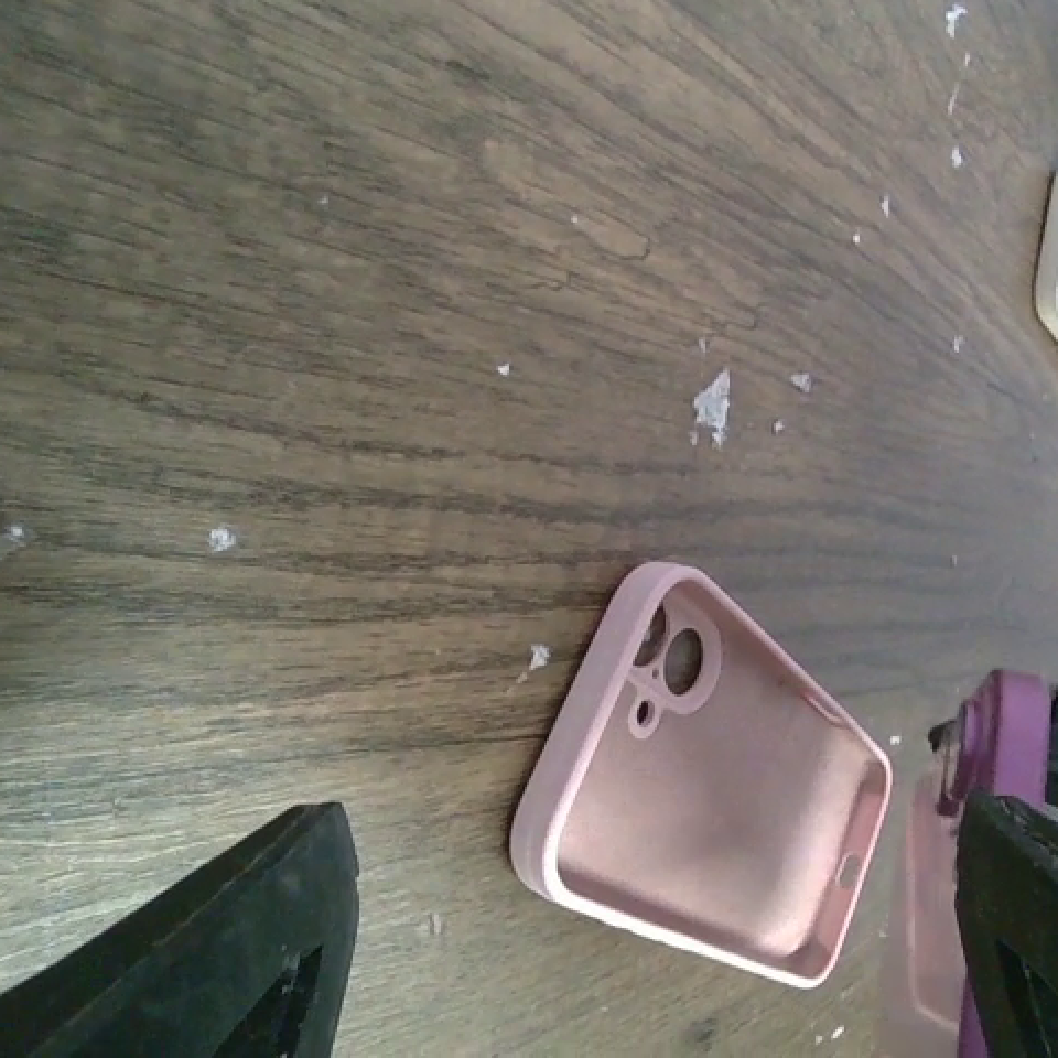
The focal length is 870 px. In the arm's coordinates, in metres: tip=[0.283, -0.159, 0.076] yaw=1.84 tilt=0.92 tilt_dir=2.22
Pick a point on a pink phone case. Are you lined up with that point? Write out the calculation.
Pink phone case: at (702, 816)
Where the gripper would land if it went straight down: (322, 721)
Offset right in the image ~ 0.103 m
Offset up in the image ~ -0.055 m
Image right, in the arm's axes = (cos(yaw), sin(yaw)) = (cos(1.84), sin(1.84)) = (-0.266, 0.964)
Image up, in the arm's axes = (-sin(yaw), cos(yaw)) = (-0.964, -0.266)
Move = offset right * image right + offset up * image up = 0.103 * (-0.266, 0.964) + (-0.055) * (-0.964, -0.266) = (0.026, 0.114) m
Goal = tip + move = (0.283, -0.159) + (0.026, 0.114) = (0.309, -0.045) m
Distance to move = sqrt(0.026**2 + 0.114**2) = 0.117 m
Lined up (within 0.02 m)? 0.117 >= 0.02, so no
